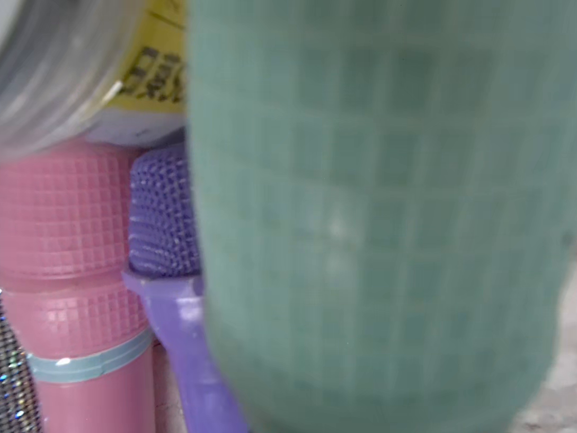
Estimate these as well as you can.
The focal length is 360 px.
How far does the spot at pixel (95, 184) lie from the point of view of this shot?
(1) 12.1 cm
(2) 8.7 cm
(1) 12.1 cm
The spot at pixel (54, 266) and the spot at pixel (142, 61): which one is nearer to the camera?
(1) the spot at pixel (142, 61)
(2) the spot at pixel (54, 266)
(1) the spot at pixel (142, 61)
I want to know how far the spot at pixel (168, 403) is from the camera.
(1) 29.6 cm
(2) 17.4 cm
(2) 17.4 cm
Where along the depth axis is the spot at pixel (188, 367), counting from the camera?
(1) 43.3 cm
(2) 22.4 cm
(3) 11.6 cm
(3) 11.6 cm
